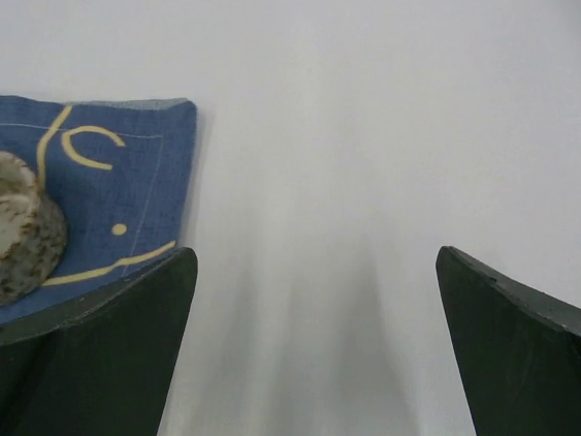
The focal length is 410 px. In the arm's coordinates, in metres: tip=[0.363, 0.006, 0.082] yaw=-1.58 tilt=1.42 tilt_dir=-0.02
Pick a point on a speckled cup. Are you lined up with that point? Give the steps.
Speckled cup: pixel (32, 230)
Spot straight below the gripper: (308, 311)
Error right in the picture ≈ -0.124 m
Error up in the picture ≈ 0.021 m
Picture right, in the arm's axes = (cos(yaw), sin(yaw)) = (cos(-1.58), sin(-1.58)) = (-0.009, -1.000)
Picture up, in the arm's axes = (-sin(yaw), cos(yaw)) = (1.000, -0.009)
Move = error right × picture right + error up × picture up = -0.124 × (-0.009, -1.000) + 0.021 × (1.000, -0.009) = (0.022, 0.124) m
New position = tip + move = (0.363, 0.006) + (0.022, 0.124) = (0.385, 0.130) m
Length of the move = √(0.022² + 0.124²) = 0.126 m
Lined up (within 0.02 m)? 0.126 ≥ 0.02, so no
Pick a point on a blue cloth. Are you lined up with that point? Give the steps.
Blue cloth: pixel (115, 161)
Spot straight below the gripper: (308, 311)
Error right in the picture ≈ -0.113 m
Error up in the picture ≈ 0.079 m
Picture right, in the arm's axes = (cos(yaw), sin(yaw)) = (cos(-1.58), sin(-1.58)) = (-0.009, -1.000)
Picture up, in the arm's axes = (-sin(yaw), cos(yaw)) = (1.000, -0.009)
Move = error right × picture right + error up × picture up = -0.113 × (-0.009, -1.000) + 0.079 × (1.000, -0.009) = (0.080, 0.112) m
New position = tip + move = (0.363, 0.006) + (0.080, 0.112) = (0.443, 0.118) m
Length of the move = √(0.080² + 0.112²) = 0.138 m
Lined up (within 0.02 m)? 0.138 ≥ 0.02, so no
